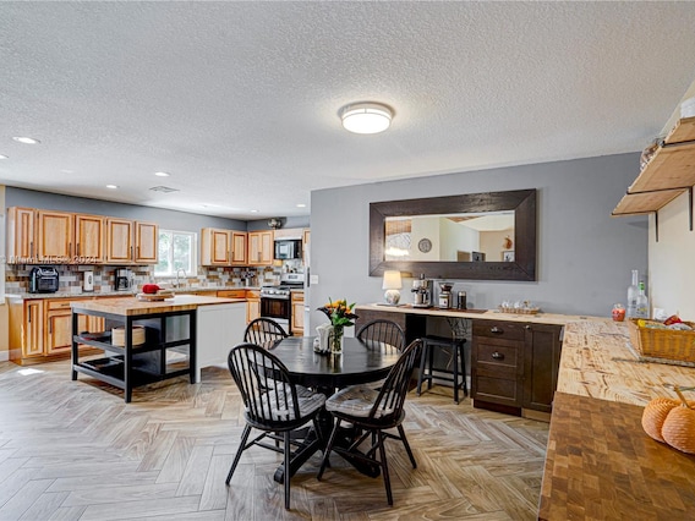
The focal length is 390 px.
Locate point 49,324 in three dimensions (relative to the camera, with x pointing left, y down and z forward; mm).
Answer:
(3849, 830, 4877)

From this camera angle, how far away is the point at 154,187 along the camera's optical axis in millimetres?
5076

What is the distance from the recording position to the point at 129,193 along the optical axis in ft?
18.1

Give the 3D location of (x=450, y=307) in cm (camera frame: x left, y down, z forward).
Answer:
(-109, 50, 418)

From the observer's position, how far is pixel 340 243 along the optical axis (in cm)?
502

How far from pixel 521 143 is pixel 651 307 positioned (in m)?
1.62

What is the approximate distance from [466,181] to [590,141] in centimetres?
122

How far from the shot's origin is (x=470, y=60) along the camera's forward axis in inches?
78.2

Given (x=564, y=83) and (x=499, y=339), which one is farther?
(x=499, y=339)

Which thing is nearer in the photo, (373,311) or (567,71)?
(567,71)

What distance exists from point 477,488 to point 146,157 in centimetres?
382

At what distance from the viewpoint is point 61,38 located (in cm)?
174

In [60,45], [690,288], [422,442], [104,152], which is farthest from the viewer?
[104,152]

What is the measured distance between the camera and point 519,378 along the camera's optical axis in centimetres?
346

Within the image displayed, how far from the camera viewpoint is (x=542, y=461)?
2.69 metres

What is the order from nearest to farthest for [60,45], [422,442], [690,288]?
[60,45]
[690,288]
[422,442]

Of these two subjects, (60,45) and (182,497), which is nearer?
(60,45)

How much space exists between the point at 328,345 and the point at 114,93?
2.07 metres

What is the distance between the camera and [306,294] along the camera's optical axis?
5363 mm

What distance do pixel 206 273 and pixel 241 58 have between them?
20.9 ft

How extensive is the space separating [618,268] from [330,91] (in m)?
2.98

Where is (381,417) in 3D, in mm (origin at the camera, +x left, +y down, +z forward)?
(-189, 898, 2236)

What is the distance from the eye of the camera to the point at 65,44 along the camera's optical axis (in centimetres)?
179
